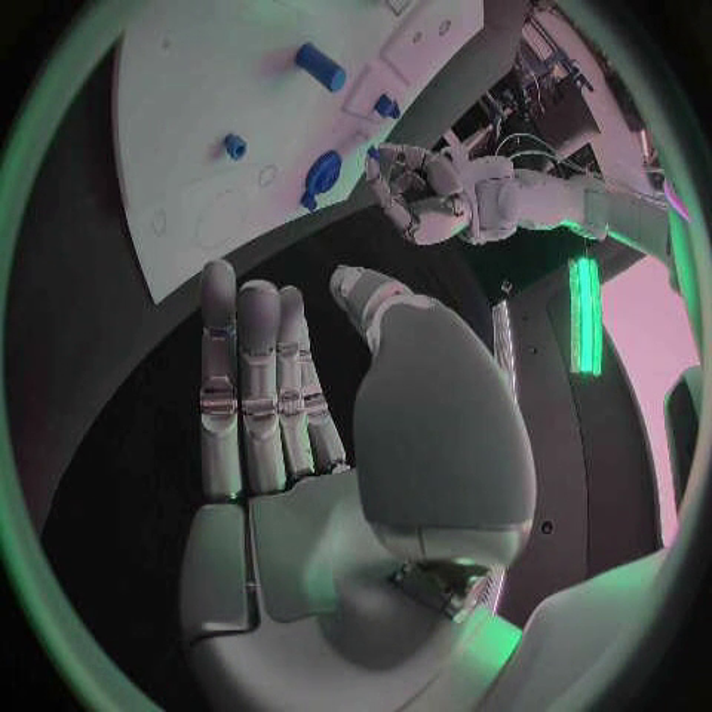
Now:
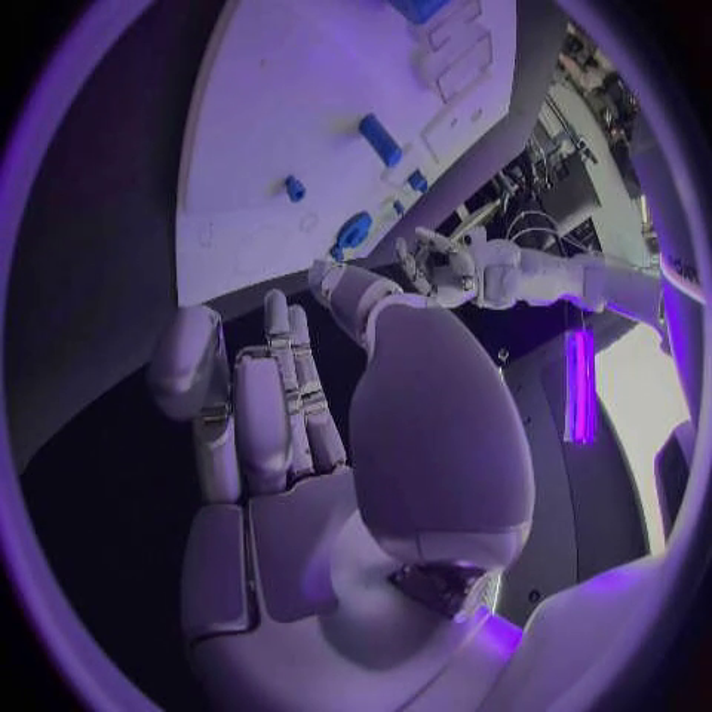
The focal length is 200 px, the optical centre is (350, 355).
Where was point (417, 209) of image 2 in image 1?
[394, 139]
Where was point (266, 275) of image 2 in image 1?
[234, 244]
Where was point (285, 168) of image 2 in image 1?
[219, 128]
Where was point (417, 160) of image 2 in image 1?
[380, 83]
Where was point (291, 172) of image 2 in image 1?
[229, 130]
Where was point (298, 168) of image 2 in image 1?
[234, 123]
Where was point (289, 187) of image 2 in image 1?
[229, 145]
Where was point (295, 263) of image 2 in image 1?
[264, 223]
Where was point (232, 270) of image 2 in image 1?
[195, 249]
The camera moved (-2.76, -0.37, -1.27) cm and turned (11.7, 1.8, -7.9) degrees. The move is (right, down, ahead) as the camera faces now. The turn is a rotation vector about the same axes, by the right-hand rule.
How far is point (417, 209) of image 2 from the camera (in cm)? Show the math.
In image 1: (394, 139)
Lens distortion: too large to triangulate
Depth ≈ 39.8 cm
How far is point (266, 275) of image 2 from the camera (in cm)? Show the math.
In image 1: (234, 244)
Lens distortion: too large to triangulate
Depth ≈ 24.1 cm
